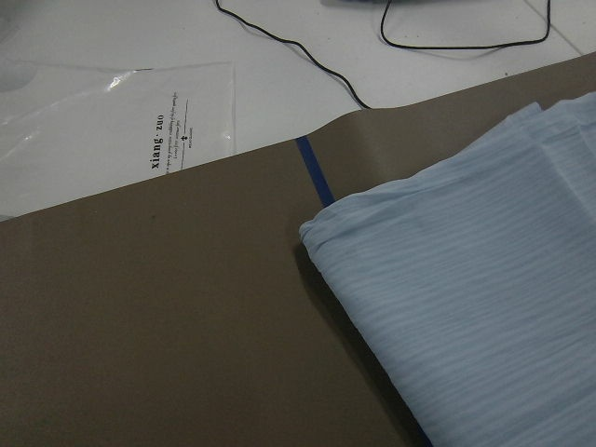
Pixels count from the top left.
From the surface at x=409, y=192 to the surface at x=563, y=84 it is 205 mm.
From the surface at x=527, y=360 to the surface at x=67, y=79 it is 607 mm.
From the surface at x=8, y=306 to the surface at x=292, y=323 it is 209 mm.
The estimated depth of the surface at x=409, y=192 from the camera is 315 mm.
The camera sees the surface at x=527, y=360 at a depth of 259 mm.
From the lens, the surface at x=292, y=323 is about 294 mm away.
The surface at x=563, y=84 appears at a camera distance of 390 mm.
